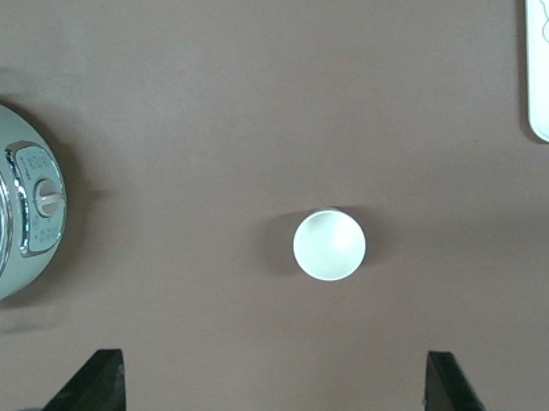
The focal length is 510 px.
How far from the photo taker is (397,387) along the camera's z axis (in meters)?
0.656

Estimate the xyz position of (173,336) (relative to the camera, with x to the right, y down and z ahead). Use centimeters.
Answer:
(-12.6, 16.5, 66.2)

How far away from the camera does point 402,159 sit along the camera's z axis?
0.612 metres

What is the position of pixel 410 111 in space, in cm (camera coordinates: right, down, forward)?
(16.4, -11.3, 60.3)

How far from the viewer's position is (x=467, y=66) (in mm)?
591

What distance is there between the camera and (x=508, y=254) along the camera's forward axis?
62.2 cm

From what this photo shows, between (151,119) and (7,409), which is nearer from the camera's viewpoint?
(151,119)

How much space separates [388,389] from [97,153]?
46.8cm

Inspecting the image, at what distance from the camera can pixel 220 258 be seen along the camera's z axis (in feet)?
2.112

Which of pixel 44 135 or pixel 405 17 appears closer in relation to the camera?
pixel 405 17

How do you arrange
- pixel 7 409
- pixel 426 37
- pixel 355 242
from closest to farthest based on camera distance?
pixel 355 242
pixel 426 37
pixel 7 409

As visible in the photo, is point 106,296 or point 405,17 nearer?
point 405,17

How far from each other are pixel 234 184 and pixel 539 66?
0.391 meters

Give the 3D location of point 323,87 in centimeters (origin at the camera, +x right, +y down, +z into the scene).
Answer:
(5.9, -14.1, 60.5)

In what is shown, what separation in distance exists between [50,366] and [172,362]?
0.156 metres

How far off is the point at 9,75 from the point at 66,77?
0.068m

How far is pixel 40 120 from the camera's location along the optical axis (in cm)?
63.0

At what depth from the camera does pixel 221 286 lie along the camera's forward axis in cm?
64.9

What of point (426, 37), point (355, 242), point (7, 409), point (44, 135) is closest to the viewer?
point (355, 242)

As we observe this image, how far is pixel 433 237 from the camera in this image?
625mm

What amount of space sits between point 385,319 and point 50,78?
50.3 centimetres

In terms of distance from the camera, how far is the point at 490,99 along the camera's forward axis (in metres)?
0.596

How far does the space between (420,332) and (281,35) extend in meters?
0.405
